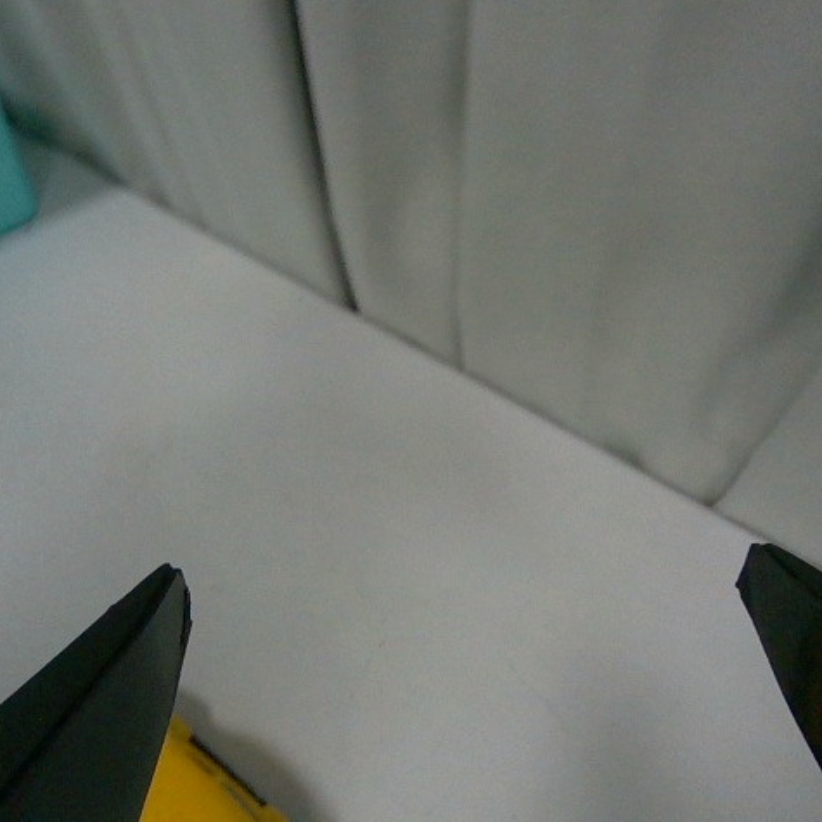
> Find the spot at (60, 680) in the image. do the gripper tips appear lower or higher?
Higher.
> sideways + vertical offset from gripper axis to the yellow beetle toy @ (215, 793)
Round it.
Left 7 cm, down 18 cm.
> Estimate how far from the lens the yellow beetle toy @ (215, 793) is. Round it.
25 cm.
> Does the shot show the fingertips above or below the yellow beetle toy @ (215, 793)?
Above.
